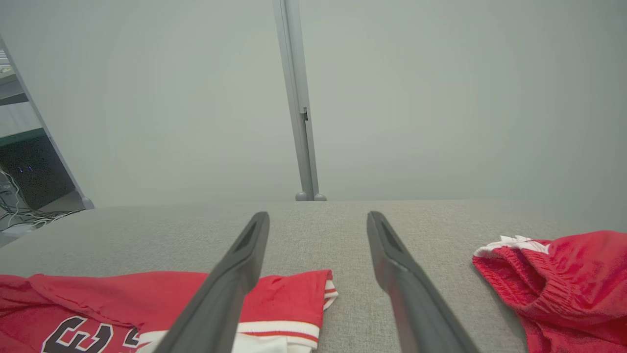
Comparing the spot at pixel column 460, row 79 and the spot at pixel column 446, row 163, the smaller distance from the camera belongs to the spot at pixel column 460, row 79.
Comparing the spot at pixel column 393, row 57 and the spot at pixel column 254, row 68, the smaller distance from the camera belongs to the spot at pixel column 393, row 57.
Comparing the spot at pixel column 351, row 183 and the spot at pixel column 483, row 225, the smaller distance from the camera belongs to the spot at pixel column 483, row 225.
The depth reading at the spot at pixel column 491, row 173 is 627 millimetres.
